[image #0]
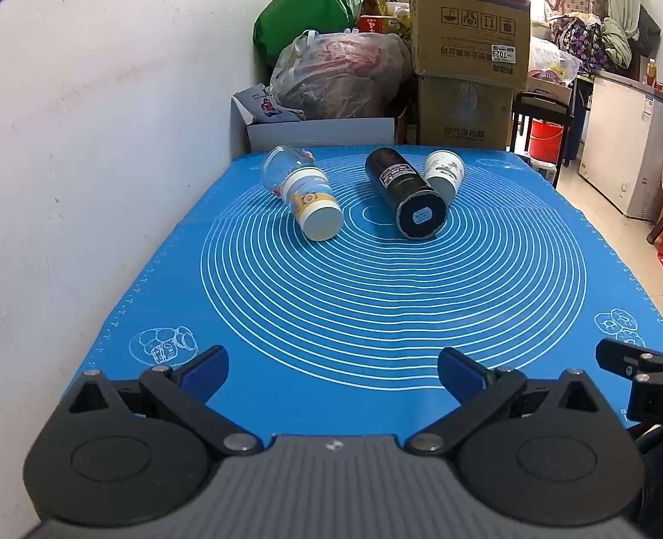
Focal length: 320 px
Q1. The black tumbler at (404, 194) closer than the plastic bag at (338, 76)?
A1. Yes

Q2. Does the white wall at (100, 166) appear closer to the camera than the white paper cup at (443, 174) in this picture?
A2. Yes

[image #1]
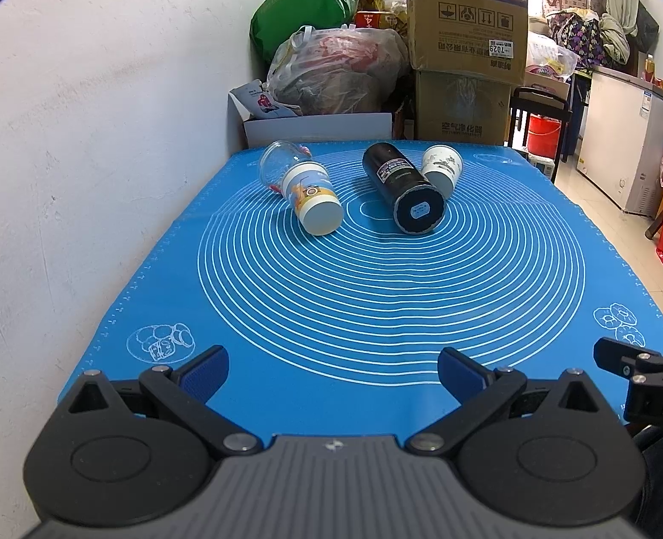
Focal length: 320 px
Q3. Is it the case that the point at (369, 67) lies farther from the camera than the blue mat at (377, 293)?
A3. Yes

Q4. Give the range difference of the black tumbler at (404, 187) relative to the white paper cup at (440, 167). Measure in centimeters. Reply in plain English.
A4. -6.6 cm.

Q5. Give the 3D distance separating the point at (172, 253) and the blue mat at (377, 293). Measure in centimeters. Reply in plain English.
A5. The distance is about 28.3 cm.

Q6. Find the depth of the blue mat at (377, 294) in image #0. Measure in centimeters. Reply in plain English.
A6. Estimated at 31.5 cm.

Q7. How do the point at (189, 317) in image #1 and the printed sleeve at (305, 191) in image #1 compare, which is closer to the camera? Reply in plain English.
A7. That's the point at (189, 317) in image #1.

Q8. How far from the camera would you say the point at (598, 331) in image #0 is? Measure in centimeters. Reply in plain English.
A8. 23.8 cm or so.

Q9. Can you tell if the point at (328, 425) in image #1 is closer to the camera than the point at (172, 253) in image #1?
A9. Yes

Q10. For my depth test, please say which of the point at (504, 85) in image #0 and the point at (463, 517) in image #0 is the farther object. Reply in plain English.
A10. The point at (504, 85) in image #0 is the more distant one.

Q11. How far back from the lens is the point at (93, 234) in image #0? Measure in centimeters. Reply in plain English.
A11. I'd say 31.1 cm.

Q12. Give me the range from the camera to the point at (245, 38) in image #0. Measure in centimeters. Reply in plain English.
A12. Looks like 69.3 cm.

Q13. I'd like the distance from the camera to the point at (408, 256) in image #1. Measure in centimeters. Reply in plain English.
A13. Depth: 35.1 cm.

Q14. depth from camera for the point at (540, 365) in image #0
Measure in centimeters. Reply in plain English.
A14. Somewhere near 22.4 cm.

